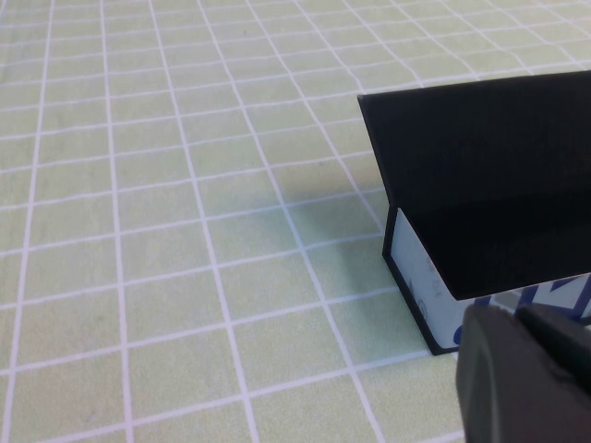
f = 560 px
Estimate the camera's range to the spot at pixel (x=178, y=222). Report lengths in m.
Roughly 0.323 meters
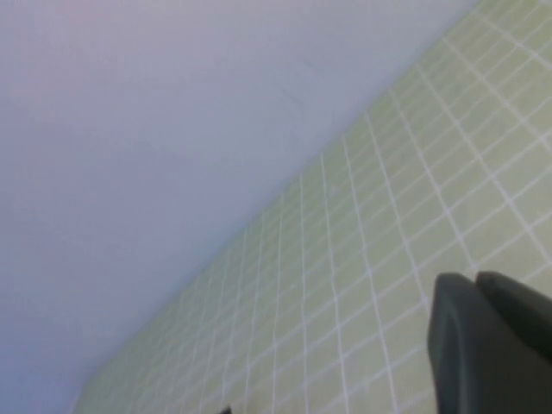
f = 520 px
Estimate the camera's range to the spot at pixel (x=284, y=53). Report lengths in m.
Roughly 0.708 meters
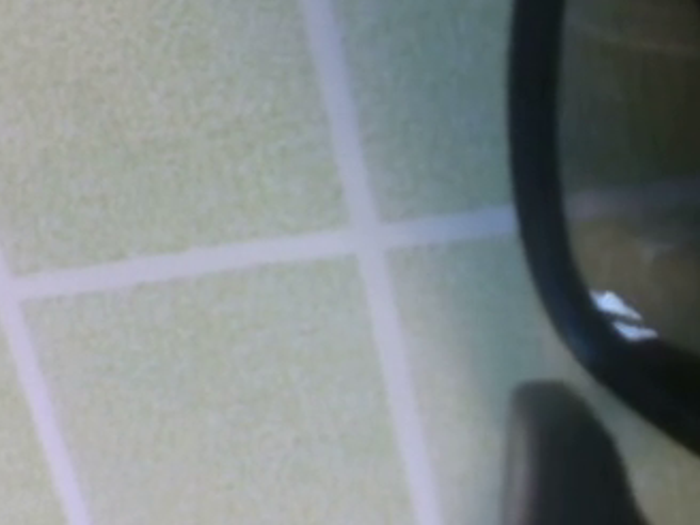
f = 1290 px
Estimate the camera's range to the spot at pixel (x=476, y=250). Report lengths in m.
Roughly 0.127 meters
